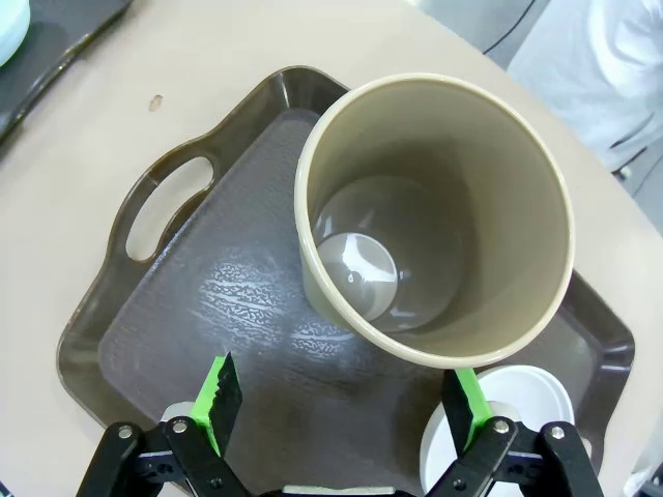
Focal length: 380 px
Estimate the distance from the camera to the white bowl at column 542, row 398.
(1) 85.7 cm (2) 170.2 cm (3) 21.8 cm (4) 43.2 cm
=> 3
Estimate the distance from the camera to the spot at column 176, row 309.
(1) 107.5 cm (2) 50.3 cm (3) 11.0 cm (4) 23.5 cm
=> 4
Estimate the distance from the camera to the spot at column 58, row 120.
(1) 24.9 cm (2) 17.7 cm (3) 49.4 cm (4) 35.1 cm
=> 1
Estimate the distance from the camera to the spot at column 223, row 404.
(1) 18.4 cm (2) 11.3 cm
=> 2
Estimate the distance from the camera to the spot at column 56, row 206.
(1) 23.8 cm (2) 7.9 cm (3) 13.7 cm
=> 1
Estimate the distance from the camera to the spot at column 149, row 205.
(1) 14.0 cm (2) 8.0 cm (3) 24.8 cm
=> 3
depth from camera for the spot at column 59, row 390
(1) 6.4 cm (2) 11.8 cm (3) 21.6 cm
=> 3
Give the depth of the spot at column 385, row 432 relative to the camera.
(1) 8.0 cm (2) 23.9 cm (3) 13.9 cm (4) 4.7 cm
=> 2
